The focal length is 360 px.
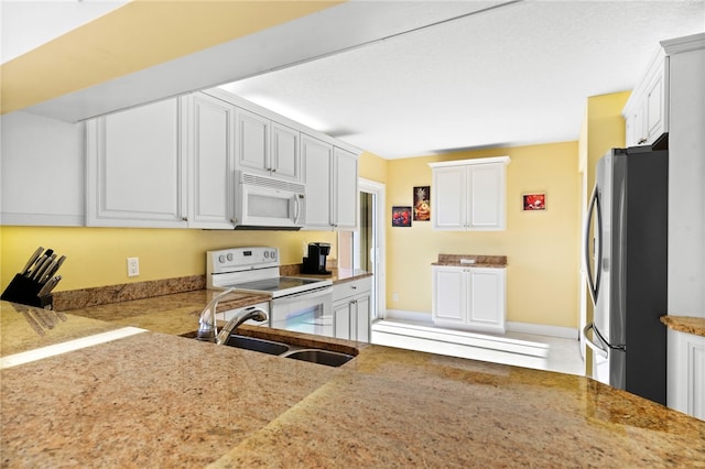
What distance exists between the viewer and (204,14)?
90 cm

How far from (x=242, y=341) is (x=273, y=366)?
741 millimetres

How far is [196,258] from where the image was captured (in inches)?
106

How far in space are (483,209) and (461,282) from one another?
1.00 meters

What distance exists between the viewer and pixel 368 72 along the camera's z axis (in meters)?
2.61

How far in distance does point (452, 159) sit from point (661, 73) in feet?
10.6

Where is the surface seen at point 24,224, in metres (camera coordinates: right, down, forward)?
(-1.40, -0.04, 1.55)

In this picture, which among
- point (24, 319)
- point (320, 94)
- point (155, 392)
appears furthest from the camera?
point (320, 94)

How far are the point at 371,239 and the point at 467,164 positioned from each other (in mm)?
1774

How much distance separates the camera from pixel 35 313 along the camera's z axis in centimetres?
133

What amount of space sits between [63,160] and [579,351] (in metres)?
4.78

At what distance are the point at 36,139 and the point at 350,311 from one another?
2.54 m

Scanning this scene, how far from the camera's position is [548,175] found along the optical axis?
15.5 feet

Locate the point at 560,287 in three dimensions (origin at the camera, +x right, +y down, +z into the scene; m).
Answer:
(2.66, 0.69, 4.67)

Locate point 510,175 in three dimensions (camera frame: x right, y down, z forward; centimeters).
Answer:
(215, -80, 494)

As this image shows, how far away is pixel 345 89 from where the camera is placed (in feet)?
9.61

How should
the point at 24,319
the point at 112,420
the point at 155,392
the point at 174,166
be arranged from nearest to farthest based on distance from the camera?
the point at 112,420 < the point at 155,392 < the point at 24,319 < the point at 174,166

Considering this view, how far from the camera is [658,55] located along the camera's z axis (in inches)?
81.9

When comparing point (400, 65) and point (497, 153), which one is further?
point (497, 153)

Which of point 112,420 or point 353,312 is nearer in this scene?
point 112,420

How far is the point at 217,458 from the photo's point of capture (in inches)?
18.3

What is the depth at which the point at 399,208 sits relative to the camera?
5.69 m

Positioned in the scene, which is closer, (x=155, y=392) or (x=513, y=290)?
(x=155, y=392)
